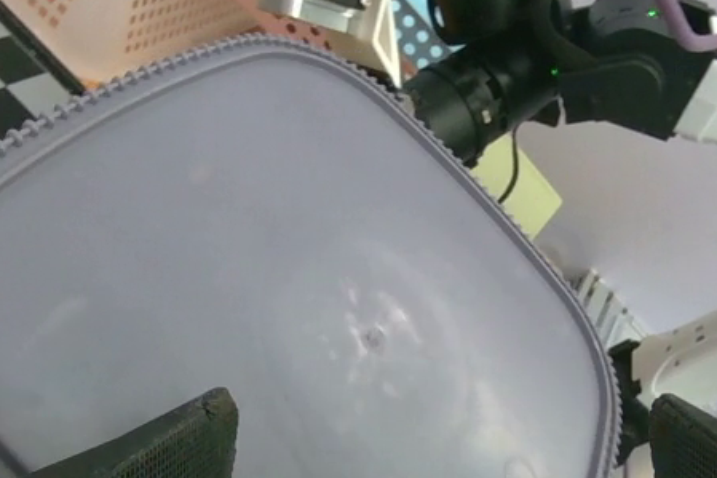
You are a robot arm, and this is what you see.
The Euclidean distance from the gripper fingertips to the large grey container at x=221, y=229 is 7 cm.
